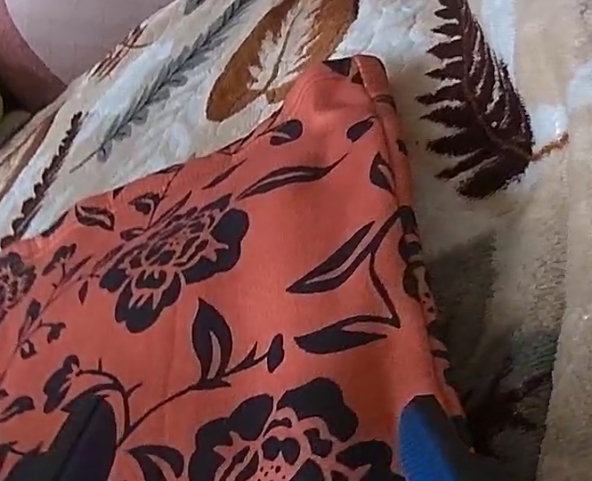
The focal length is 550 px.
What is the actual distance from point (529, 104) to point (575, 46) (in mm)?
36

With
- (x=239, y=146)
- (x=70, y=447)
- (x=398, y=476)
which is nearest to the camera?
(x=70, y=447)

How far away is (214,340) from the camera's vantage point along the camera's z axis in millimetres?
177

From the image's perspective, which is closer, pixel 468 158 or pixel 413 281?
pixel 413 281

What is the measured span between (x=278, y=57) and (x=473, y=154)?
0.195 m

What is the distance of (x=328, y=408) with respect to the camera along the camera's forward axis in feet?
0.447

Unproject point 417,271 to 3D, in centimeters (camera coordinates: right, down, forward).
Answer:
(3.4, 0.9, 15.2)

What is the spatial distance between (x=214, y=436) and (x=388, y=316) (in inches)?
2.41

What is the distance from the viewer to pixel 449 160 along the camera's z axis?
211 mm

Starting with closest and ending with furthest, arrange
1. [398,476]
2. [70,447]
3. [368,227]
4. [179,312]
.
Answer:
[70,447]
[398,476]
[368,227]
[179,312]

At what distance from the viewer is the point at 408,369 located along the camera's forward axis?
0.432ft

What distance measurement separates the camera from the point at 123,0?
0.594 metres

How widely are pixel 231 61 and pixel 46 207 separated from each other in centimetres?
19.1

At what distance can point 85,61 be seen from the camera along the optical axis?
0.633 m

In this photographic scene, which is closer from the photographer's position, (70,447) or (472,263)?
(70,447)

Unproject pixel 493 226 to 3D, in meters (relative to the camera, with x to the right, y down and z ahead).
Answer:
(0.068, -0.005, 0.179)

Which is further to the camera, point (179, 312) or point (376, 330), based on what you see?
point (179, 312)

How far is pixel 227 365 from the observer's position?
16.7 cm

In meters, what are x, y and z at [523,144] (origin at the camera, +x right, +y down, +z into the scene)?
(0.086, -0.036, 0.192)

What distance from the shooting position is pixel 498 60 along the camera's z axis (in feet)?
0.683

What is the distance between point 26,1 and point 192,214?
21.94 inches

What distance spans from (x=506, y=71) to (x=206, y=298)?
0.147m

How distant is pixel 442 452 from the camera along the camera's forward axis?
0.092m
